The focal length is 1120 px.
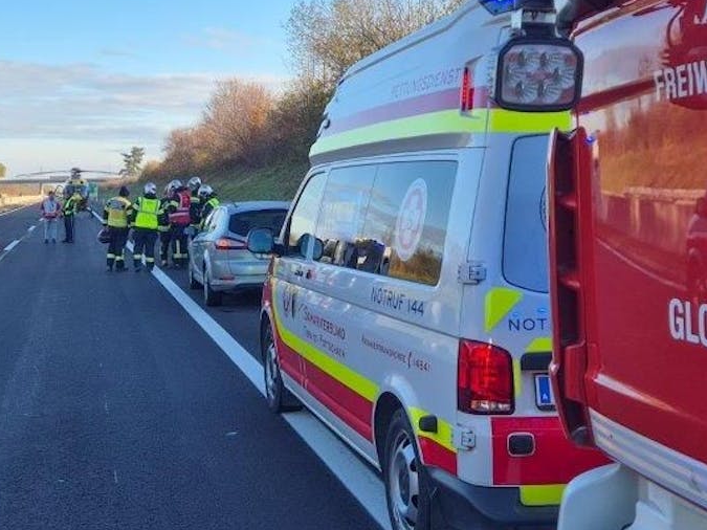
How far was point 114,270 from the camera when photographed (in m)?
23.1

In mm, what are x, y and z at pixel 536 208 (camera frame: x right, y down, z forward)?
(725, -222, 4442)

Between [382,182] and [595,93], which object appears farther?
[382,182]

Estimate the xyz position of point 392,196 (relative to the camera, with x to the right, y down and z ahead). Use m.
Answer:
(0.19, -0.33, 5.47)

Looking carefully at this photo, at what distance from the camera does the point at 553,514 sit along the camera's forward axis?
14.5 feet

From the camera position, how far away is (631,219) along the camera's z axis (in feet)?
8.26

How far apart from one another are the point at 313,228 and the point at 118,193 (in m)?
17.5

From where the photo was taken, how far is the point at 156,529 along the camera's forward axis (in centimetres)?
569

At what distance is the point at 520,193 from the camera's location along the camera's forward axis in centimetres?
445

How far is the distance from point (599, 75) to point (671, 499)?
0.99m

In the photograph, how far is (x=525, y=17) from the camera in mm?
2576

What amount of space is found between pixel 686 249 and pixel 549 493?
2355mm

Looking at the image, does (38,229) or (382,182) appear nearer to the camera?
(382,182)

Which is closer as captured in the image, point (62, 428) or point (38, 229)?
point (62, 428)

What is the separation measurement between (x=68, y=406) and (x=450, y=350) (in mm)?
5104

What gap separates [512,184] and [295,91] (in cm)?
4778

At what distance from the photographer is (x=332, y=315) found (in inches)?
249

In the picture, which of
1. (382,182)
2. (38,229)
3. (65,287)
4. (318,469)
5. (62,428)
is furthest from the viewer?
(38,229)

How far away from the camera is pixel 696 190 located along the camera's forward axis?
2.24m

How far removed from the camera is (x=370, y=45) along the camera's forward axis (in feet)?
136

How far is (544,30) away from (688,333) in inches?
30.5

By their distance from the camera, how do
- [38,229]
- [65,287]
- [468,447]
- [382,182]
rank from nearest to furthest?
1. [468,447]
2. [382,182]
3. [65,287]
4. [38,229]

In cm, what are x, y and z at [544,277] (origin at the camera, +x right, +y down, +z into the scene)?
(75, 5, 441)
